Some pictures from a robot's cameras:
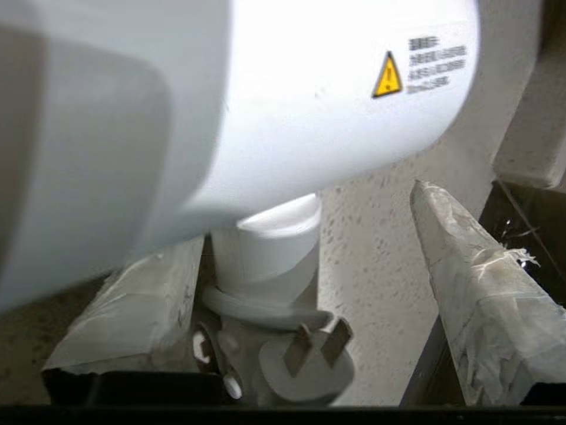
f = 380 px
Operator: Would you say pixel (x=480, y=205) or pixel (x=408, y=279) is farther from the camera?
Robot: Pixel (x=480, y=205).
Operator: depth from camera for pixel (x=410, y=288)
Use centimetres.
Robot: 26.0 cm.
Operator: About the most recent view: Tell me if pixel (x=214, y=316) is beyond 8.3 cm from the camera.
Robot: Yes.
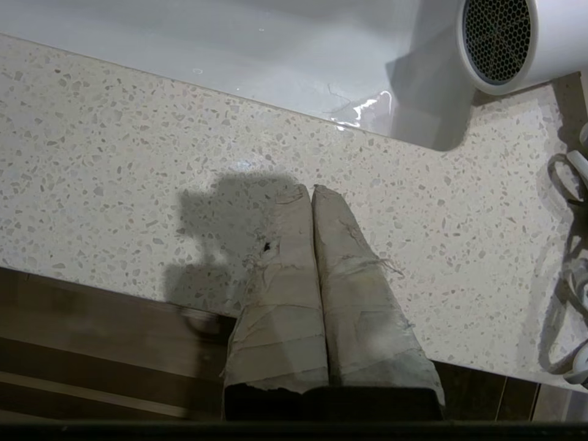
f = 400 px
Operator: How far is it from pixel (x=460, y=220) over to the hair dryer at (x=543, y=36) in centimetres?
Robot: 11.0 cm.
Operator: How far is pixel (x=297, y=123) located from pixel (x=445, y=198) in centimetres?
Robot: 10.6 cm.
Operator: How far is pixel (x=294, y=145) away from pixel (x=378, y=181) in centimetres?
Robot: 5.7 cm.
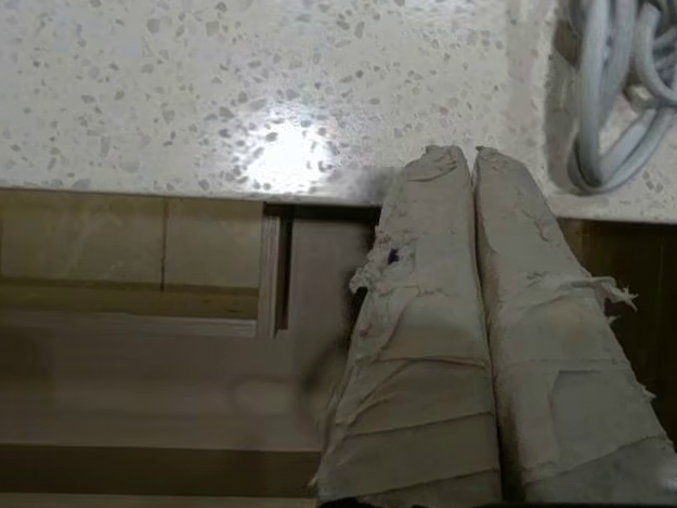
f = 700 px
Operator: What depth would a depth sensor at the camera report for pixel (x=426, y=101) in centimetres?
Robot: 24.6 cm.
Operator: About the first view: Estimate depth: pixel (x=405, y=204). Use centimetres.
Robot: 22.2 cm.
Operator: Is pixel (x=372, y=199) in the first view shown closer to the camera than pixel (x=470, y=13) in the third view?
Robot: Yes.
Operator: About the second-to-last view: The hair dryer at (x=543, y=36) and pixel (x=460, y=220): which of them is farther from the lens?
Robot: Pixel (x=460, y=220).
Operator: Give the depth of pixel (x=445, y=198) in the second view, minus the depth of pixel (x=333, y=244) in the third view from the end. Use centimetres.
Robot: 6.4 cm.
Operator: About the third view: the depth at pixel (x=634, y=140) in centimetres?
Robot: 24.1 cm.
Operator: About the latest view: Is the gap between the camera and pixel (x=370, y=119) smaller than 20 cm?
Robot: No.
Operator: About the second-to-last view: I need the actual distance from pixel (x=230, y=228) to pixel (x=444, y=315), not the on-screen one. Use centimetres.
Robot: 14.9 cm.
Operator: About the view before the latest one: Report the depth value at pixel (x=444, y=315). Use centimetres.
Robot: 25.9 cm.
